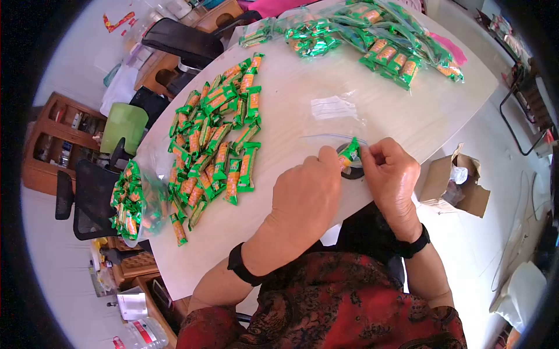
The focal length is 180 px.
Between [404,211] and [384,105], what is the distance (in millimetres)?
191

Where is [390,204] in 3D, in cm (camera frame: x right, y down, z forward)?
(13.2, 2.7, 21.6)

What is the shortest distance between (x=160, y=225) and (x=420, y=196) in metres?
1.136

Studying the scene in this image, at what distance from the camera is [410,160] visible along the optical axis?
0.190 meters

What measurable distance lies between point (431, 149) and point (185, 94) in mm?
674

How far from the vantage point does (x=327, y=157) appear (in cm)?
19.8

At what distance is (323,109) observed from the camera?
0.269m

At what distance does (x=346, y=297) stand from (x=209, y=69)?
0.675 metres

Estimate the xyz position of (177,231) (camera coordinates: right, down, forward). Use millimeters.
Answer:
(-270, 110, 342)

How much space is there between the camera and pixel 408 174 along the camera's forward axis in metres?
0.192

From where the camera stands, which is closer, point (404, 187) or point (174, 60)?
point (404, 187)

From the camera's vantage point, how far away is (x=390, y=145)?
0.201 meters

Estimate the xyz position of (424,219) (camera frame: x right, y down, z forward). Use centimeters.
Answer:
(73.1, 19.2, 77.7)

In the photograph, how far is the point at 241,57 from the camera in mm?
403

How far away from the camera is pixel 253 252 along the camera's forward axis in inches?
7.54

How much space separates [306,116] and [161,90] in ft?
3.954

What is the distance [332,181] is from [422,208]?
90.6cm

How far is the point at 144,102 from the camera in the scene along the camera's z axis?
1.049 metres

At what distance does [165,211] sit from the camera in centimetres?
36.1
